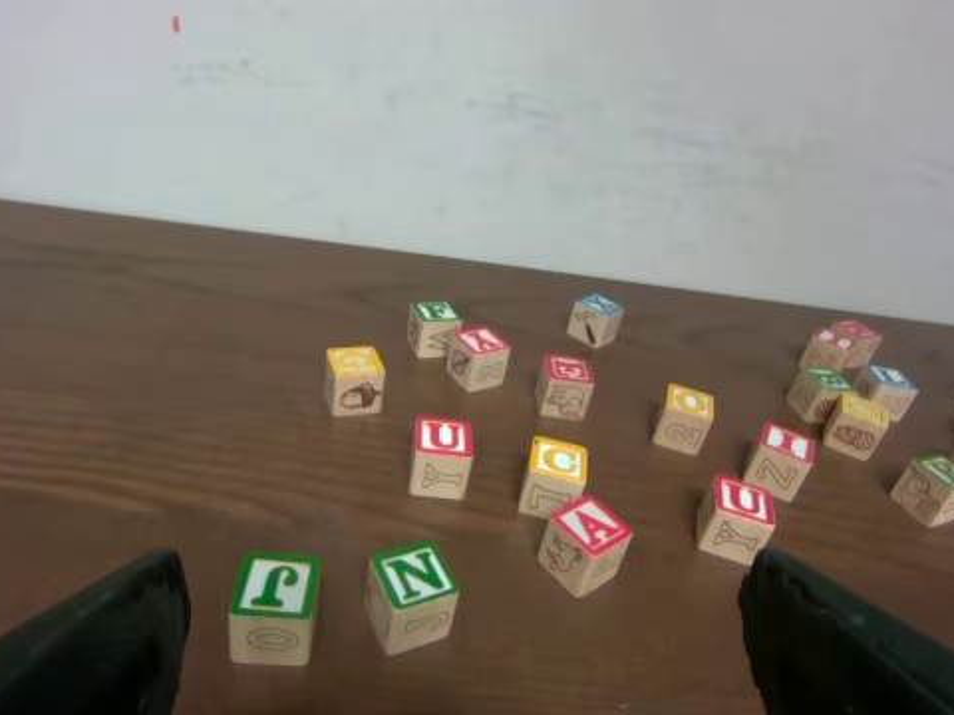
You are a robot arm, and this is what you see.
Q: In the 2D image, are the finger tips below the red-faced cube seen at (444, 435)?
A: Yes.
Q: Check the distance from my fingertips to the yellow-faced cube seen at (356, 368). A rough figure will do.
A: Estimated at 295 mm.
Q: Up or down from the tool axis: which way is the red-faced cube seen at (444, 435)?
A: In the gripper's own frame, the vertical direction toward the red-faced cube seen at (444, 435) is down.
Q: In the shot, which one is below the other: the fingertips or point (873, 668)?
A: In the shot, point (873, 668) is below the fingertips.
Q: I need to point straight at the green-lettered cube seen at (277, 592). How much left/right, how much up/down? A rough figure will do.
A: 69 mm to the left and 116 mm down.
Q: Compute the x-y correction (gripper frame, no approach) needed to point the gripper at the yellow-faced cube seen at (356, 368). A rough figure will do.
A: The sideways and vertical offset from the gripper's axis to the yellow-faced cube seen at (356, 368) is 61 mm to the left and 102 mm down.
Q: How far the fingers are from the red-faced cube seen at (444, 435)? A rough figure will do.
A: The fingertips are 248 mm from the red-faced cube seen at (444, 435).
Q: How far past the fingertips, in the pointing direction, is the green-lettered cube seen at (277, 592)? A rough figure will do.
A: Estimated 110 mm.
